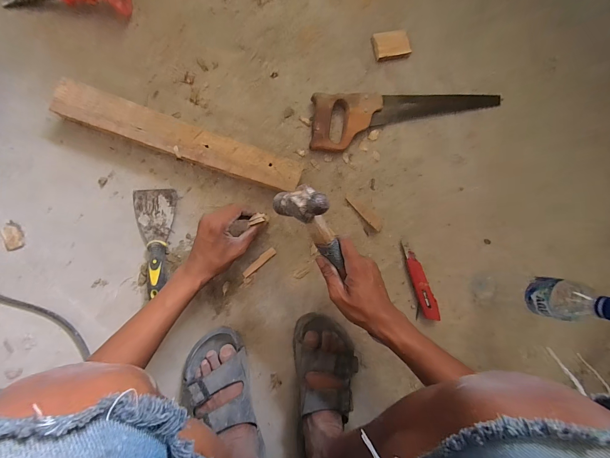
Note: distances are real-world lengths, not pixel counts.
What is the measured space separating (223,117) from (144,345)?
0.40 meters

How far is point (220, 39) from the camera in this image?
1.677 feet

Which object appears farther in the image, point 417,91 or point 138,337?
point 417,91

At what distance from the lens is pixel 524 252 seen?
23.80 inches

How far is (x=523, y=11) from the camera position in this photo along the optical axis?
0.63 metres

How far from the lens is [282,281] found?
0.52 meters

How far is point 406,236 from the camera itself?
572 millimetres

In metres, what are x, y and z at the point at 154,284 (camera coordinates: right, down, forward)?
(-0.253, 0.093, 0.460)

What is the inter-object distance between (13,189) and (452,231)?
802 mm

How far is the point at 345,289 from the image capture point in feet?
1.24

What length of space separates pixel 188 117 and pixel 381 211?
0.41m

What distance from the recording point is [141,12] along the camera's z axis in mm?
487

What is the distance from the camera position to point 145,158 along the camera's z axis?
0.49 metres

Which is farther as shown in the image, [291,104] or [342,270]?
[291,104]

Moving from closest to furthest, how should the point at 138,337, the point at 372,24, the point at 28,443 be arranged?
the point at 28,443
the point at 138,337
the point at 372,24

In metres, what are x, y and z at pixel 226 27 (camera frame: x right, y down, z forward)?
(-0.148, -0.377, 0.514)

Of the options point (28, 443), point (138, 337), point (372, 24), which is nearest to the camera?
point (28, 443)

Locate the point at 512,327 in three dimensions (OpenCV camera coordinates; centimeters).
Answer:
(45.8, 21.8, 60.5)

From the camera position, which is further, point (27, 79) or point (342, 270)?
point (27, 79)

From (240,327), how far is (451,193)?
0.51 m

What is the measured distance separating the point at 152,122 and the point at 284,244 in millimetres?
305

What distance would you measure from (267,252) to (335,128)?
0.28 m

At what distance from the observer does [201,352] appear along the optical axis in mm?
473
